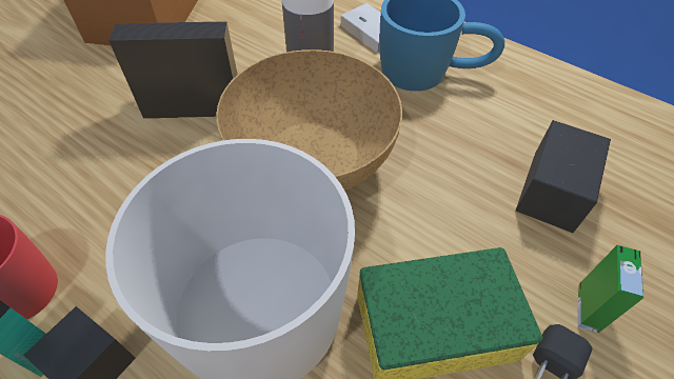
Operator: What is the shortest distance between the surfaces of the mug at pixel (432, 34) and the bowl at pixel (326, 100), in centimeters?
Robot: 4.7
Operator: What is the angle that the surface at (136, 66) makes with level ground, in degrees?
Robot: 90
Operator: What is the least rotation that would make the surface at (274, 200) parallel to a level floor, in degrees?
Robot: 86
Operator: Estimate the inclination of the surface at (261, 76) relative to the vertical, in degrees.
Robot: 11
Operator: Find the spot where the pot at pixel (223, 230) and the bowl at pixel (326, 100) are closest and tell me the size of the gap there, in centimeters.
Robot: 0.7
